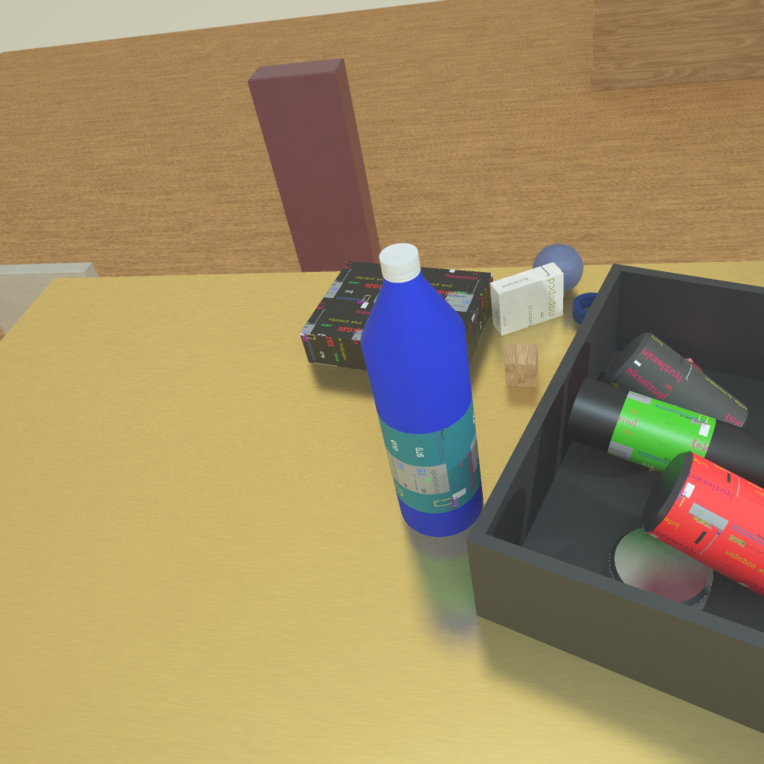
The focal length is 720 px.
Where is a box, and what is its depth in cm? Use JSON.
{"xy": [527, 298], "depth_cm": 91.0}
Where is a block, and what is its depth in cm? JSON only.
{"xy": [521, 364], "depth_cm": 84.2}
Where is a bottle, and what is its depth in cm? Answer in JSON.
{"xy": [423, 397], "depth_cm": 59.5}
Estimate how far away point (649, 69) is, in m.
3.291
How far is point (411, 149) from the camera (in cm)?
327.6
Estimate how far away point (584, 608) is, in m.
0.561
